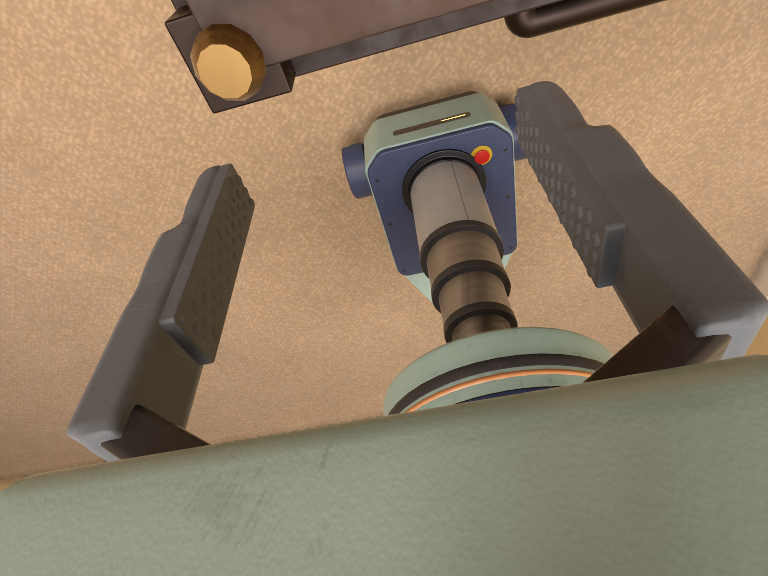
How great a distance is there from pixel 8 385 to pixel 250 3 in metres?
2.35

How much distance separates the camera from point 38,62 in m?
1.03

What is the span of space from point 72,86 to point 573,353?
1.25 m

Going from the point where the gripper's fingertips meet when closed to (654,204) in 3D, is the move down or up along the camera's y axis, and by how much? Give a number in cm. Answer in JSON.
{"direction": "down", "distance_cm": 2.5}

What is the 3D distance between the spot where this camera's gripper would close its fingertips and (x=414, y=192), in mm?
878

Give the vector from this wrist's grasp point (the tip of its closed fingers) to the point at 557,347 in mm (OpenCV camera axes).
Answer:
(204, 109, 388)

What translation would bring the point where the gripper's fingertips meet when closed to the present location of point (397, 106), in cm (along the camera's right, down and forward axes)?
(3.7, -42.7, 101.6)

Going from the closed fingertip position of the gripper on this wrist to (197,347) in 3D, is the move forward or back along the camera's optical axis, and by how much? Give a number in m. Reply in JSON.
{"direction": "back", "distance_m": 0.035}

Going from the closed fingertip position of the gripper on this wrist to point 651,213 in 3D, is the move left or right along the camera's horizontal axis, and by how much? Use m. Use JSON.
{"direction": "right", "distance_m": 0.047}

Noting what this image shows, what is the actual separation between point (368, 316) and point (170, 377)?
165.0 centimetres

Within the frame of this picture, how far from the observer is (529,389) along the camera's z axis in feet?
1.56

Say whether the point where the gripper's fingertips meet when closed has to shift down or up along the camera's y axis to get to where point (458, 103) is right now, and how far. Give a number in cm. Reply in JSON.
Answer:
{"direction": "up", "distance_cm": 38.8}

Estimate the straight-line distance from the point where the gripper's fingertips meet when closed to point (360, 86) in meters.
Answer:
1.08

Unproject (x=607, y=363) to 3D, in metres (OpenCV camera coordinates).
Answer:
(0.031, 0.010, 0.061)

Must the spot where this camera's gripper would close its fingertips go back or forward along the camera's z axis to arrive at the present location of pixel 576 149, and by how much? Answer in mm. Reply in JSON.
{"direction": "back", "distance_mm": 37}

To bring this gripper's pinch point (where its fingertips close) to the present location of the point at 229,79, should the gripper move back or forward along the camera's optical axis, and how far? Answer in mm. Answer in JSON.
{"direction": "forward", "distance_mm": 176}

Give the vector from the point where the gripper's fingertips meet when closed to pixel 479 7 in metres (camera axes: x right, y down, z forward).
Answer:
(0.074, -0.170, 0.204)

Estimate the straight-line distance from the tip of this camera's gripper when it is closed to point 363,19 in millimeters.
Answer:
222

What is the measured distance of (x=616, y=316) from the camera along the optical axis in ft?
5.95

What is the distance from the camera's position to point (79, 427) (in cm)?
7.3
